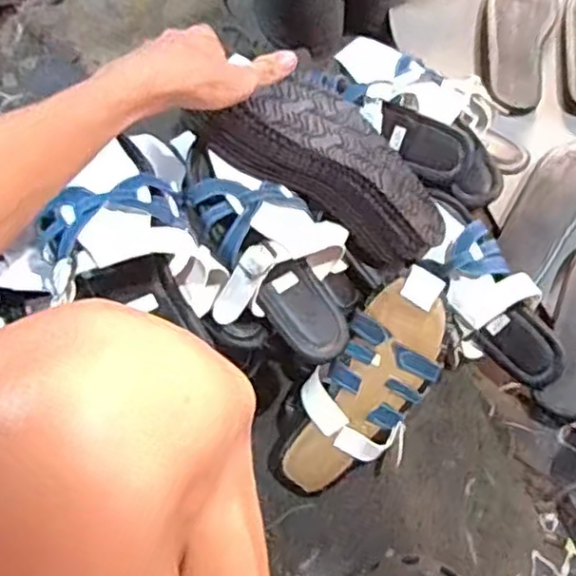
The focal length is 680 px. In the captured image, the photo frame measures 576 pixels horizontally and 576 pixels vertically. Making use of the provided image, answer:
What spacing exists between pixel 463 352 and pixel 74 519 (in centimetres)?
53.0

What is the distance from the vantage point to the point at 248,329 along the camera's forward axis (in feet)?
1.970

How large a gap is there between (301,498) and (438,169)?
358mm

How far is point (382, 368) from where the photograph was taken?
632mm

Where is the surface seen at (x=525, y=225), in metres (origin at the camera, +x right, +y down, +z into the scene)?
(0.273, -0.072, 0.748)

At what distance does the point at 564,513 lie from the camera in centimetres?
63.6

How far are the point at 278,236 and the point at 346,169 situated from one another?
101 mm

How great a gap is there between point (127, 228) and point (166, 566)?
266 millimetres

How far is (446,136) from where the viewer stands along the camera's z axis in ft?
2.257

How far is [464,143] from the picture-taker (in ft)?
2.251

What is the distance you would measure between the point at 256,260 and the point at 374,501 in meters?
0.276

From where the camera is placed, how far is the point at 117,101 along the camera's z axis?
0.428 metres

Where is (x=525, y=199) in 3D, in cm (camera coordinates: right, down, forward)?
(27.9, -10.4, 76.4)

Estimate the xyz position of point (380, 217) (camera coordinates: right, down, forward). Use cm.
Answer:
(8.9, -6.7, 62.6)

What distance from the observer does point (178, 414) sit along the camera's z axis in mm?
249

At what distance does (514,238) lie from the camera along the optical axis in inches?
29.24

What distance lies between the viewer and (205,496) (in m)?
0.282
